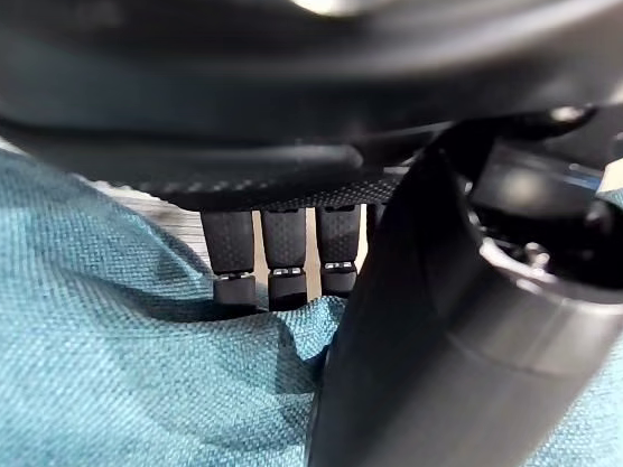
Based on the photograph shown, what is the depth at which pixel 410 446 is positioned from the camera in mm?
64

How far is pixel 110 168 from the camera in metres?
0.073

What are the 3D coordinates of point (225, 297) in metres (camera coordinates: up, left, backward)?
(-0.022, 0.029, -0.116)

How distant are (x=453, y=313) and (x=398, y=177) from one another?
0.126 ft

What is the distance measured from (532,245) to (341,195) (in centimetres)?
4.6

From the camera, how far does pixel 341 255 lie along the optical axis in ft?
0.416

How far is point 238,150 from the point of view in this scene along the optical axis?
2.66 inches

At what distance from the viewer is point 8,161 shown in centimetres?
9.6

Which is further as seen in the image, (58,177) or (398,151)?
(58,177)

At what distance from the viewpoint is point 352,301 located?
0.254 feet

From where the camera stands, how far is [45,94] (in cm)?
5.3

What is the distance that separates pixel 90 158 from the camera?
70 millimetres

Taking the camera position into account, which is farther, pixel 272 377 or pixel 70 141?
pixel 272 377

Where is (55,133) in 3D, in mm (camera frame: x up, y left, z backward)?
(18, 46, -61)

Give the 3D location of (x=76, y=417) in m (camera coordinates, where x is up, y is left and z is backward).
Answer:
(-0.050, 0.064, -0.091)

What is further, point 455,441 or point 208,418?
point 208,418

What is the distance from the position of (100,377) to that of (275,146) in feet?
0.260

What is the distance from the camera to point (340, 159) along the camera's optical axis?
71 mm

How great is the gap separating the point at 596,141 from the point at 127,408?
0.395 feet

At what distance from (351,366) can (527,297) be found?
1.58 inches

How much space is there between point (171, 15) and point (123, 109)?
1.9 centimetres
